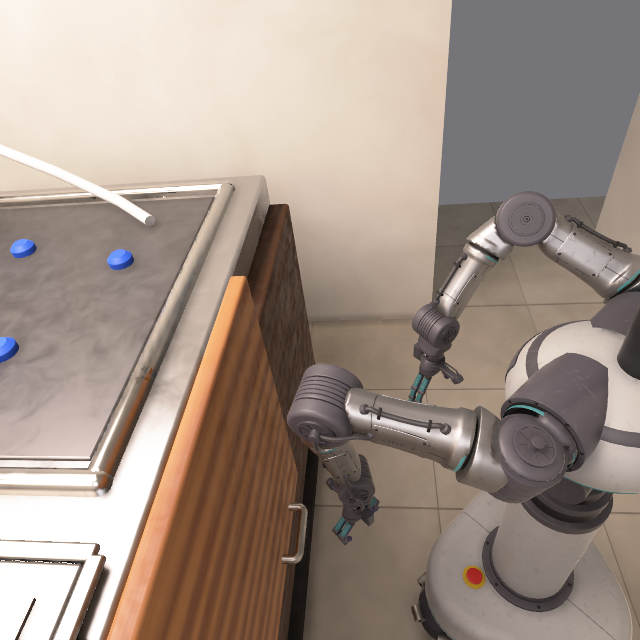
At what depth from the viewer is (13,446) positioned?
709 mm

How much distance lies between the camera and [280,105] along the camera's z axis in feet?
4.898

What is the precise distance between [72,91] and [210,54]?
46.8 centimetres

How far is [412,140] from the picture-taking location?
5.038ft

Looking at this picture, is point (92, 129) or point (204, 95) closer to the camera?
point (204, 95)

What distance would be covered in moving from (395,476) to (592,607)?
633 mm

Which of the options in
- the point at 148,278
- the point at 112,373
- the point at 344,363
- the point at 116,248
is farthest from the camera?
the point at 344,363

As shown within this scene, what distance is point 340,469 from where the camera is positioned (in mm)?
724

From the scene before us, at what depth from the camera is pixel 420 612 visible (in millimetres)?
1148

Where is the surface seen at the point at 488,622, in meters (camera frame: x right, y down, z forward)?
(0.345, 0.620, 0.996)

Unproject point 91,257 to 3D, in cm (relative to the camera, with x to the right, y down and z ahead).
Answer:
(-50.1, -13.7, 106.5)

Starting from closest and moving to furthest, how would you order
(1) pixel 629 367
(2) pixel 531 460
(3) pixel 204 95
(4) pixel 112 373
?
(2) pixel 531 460
(1) pixel 629 367
(4) pixel 112 373
(3) pixel 204 95

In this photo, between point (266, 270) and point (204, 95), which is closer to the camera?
point (266, 270)

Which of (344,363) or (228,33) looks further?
(344,363)

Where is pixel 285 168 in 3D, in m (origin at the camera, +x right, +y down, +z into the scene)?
(-0.116, -0.509, 1.633)

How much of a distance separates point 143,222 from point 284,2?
0.725m

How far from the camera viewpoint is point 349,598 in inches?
50.88

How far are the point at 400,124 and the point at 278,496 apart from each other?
114.9 cm

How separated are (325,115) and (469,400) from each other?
3.514 ft

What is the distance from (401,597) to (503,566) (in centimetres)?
39.3

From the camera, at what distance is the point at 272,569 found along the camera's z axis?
0.885 m

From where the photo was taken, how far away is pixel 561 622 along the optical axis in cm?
98.3

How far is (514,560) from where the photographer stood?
94.7 cm
